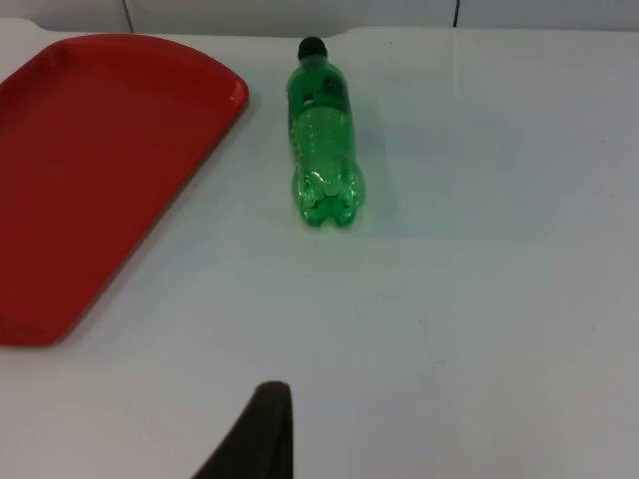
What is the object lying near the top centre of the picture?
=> It is a green plastic bottle.
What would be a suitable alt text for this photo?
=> A green bottle lies on a white surface beside a red tray.
Please tell me the depth of the point at column 191, row 74 as seen from the camera.
=> 64.5 centimeters
does the tray at pixel column 91, row 170 sit closer to the lens than the point at column 247, row 289 does
Answer yes or no.
=> no
how far away is the point at column 503, row 284 from the camera in this shot
=> 46.7 centimeters
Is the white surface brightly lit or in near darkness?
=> Brightly lit
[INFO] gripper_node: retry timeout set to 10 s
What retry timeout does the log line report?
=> 10 s
